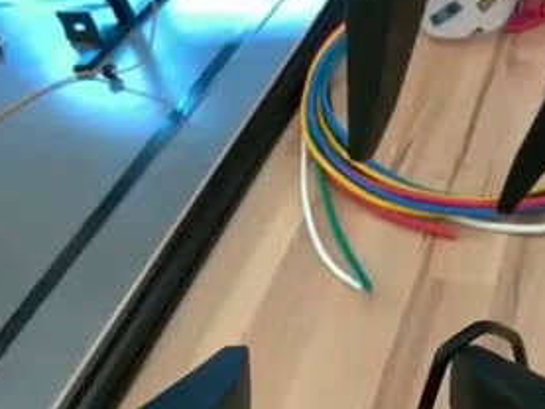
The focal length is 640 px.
Input: Say how far the point at (404, 362) is from the point at (542, 146).
A: 22.7 inches
B: 11.1 inches
C: 15.9 inches
D: 7.8 inches
Output: D
Input: please estimate depth for the point at (404, 362)
A: 12.7 inches
B: 3.5 inches
C: 1.9 inches
D: 6.7 inches
Output: A
Input: Distance from the point at (398, 203) to the point at (77, 142)?
A: 50.8 inches
B: 18.4 inches
C: 30.5 inches
D: 84.5 inches
Output: D
Input: how far the point at (524, 388) from the point at (48, 323)
A: 68.7 inches
B: 39.1 inches
C: 120.8 inches
D: 22.2 inches
Output: A
Input: Of the two, the point at (542, 146) and the point at (48, 323), which is closest to the camera?
A: the point at (542, 146)
B: the point at (48, 323)
Output: A
